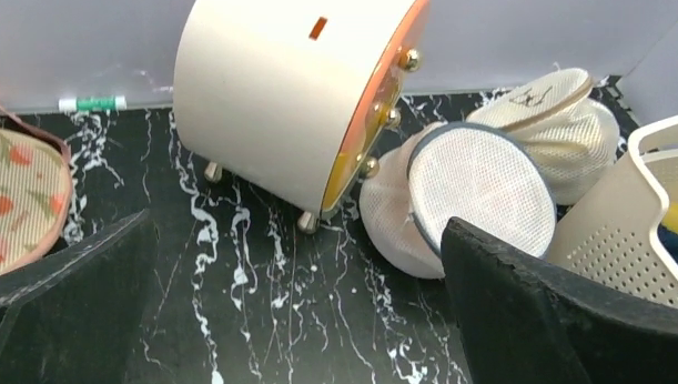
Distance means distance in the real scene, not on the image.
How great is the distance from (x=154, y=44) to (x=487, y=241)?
0.548 meters

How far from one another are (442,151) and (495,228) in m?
0.092

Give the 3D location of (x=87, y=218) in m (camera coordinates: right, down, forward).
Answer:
(-0.269, 0.028, 0.494)

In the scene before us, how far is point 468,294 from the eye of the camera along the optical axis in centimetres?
12.9

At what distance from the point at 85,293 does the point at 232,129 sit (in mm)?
333

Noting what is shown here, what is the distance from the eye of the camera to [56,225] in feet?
1.444

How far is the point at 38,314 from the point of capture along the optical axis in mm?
83

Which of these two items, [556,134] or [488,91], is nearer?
[556,134]

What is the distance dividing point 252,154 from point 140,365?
0.707 ft

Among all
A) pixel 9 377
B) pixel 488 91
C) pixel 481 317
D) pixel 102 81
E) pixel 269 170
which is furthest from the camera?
pixel 488 91

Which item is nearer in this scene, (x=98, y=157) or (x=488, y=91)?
(x=98, y=157)

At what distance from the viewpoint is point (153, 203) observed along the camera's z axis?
52.3 cm

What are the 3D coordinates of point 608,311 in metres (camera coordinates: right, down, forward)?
(0.043, 0.019, 0.080)

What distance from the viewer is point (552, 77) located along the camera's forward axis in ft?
2.132

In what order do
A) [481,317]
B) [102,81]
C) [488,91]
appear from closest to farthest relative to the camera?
[481,317] < [102,81] < [488,91]

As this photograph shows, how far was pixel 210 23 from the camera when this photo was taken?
1.262 feet

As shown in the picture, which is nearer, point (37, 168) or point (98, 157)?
point (37, 168)

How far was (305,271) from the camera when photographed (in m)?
0.519

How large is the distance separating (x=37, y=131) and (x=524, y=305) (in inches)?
22.89

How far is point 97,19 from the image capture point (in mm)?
516

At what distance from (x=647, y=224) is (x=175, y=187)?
0.469 meters

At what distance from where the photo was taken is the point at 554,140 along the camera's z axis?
1.915ft

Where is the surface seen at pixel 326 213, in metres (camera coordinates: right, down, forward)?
(-0.013, 0.021, 0.474)
